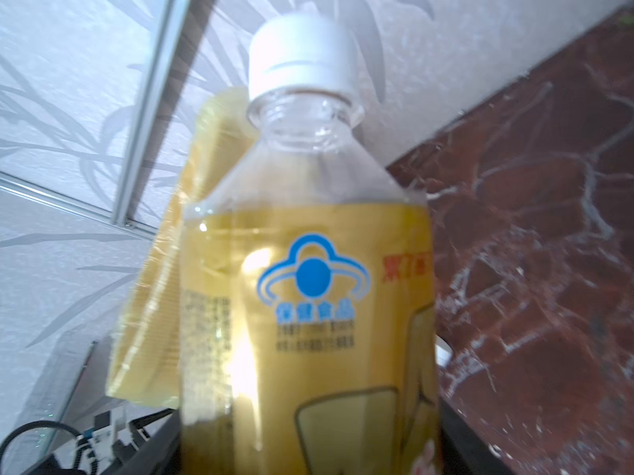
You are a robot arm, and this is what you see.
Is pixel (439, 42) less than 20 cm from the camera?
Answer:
no
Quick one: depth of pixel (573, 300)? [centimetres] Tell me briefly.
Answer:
24.4 cm, roughly.
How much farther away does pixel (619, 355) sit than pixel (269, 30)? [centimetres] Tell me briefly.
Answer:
14.2 cm farther.
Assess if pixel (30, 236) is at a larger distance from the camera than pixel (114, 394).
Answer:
yes
